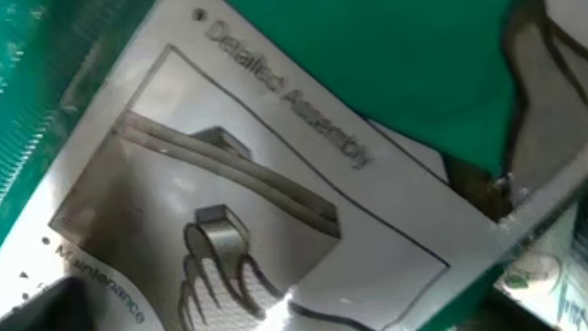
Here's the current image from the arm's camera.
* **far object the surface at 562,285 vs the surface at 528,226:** The surface at 562,285
